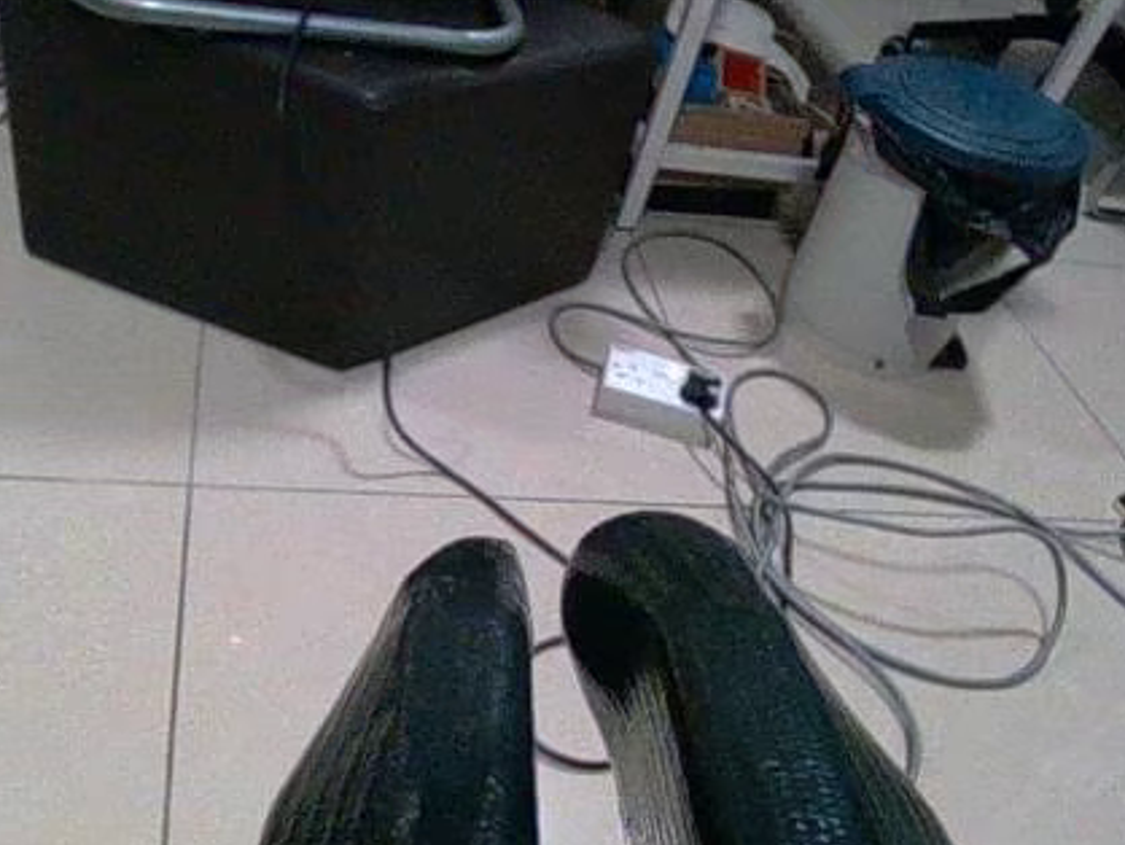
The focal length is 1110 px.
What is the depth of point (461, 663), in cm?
7.0
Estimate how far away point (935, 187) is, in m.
1.162
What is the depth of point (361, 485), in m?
1.053
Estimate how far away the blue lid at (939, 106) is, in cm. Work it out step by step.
True span ≈ 26.5 cm
Opposite edges: (843, 74), (1086, 155)
Apparent span = √((1086 - 843)² + (155 - 74)²) = 256 px
Depth = focal length · true span / apparent span = 1110 · 26.5 / 256 = 114.9 cm
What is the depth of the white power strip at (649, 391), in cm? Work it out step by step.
True span ≈ 13.9 cm
Opposite edges: (600, 376), (723, 415)
Apparent span = √((723 - 600)² + (415 - 376)²) = 129 px
Depth = focal length · true span / apparent span = 1110 · 13.9 / 129 = 119.6 cm
